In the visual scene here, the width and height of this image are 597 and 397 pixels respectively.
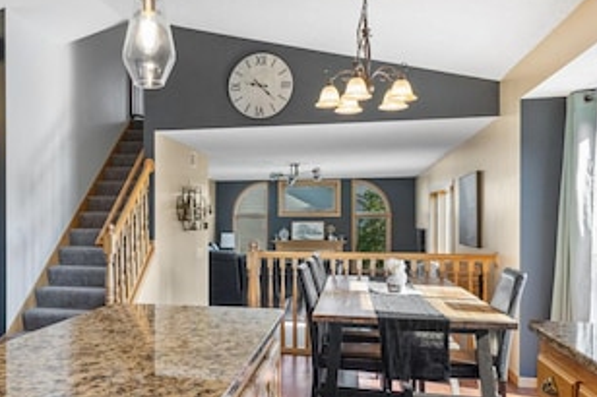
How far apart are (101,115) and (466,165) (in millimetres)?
4200

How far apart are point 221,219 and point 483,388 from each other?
30.9ft

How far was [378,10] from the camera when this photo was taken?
14.3ft

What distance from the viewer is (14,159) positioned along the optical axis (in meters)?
4.97

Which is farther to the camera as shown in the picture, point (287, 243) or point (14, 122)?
point (287, 243)

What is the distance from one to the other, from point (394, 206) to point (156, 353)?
428 inches

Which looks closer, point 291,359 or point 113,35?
point 291,359

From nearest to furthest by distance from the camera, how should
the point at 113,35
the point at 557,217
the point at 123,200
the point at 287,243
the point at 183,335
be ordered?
1. the point at 183,335
2. the point at 557,217
3. the point at 123,200
4. the point at 113,35
5. the point at 287,243

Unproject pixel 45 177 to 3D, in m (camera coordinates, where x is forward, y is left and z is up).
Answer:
(5.58, 2.47, 0.21)

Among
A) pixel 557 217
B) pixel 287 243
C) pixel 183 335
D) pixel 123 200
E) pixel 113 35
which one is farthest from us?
pixel 287 243

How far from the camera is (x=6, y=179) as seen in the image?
4.84 m

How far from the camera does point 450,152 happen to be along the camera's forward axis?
797cm

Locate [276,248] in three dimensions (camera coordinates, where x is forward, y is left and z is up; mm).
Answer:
(11902, 491, -1000)

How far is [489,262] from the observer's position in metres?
5.48

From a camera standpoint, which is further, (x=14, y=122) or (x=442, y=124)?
(x=442, y=124)

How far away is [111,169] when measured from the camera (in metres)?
7.13

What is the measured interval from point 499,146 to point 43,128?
13.6ft

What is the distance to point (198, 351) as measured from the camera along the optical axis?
62.2 inches

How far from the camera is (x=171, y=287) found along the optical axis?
6.27m

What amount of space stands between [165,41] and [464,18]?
2.91 meters

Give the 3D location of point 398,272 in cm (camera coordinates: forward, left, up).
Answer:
(467, -71, -56)

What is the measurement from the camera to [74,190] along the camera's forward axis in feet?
20.4

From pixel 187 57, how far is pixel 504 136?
2.89m
